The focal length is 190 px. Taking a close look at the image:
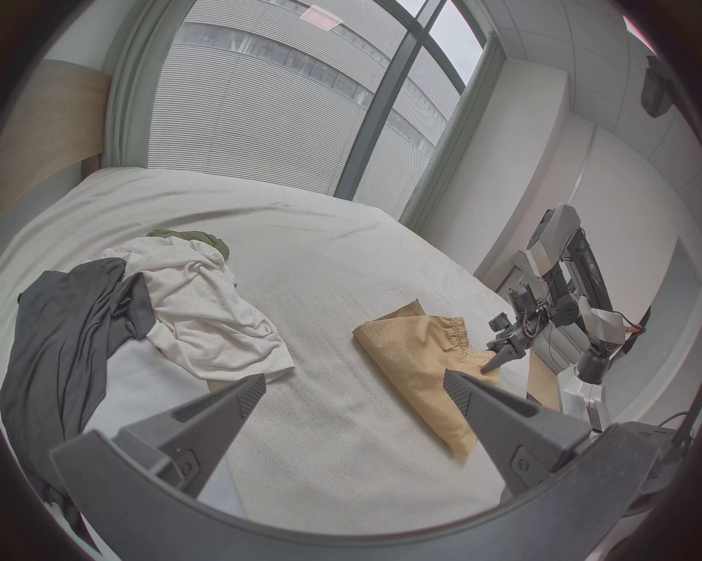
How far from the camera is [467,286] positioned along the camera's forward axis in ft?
2.61

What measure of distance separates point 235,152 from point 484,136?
2.28 meters

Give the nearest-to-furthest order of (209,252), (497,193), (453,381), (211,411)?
(211,411), (453,381), (209,252), (497,193)

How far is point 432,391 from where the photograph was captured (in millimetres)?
220

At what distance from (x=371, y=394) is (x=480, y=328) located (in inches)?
17.86

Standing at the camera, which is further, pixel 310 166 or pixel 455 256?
pixel 455 256

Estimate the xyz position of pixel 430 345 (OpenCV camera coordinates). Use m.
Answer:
(0.142, 0.114, 0.308)

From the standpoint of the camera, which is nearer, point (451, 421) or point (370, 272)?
point (451, 421)

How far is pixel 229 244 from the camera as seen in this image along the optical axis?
0.36 m

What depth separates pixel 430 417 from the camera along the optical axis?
0.21m

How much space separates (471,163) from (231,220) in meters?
2.22

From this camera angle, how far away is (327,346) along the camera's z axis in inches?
10.67

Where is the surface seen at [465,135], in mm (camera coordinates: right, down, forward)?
(1184, -1485, 1439)

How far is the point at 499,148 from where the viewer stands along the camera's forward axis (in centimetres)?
133.7

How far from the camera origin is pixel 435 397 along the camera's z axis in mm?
214

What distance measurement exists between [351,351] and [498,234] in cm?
198.5

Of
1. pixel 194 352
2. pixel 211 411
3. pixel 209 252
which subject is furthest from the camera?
pixel 209 252

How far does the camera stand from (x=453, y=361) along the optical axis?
306 mm

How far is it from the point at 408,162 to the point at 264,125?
1.22 meters

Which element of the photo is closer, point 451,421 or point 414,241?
point 451,421

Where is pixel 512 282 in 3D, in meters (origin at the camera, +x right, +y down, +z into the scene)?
(1.967, 0.016, 1.854)

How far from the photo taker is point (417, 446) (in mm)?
182

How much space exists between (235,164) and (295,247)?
92.1 centimetres
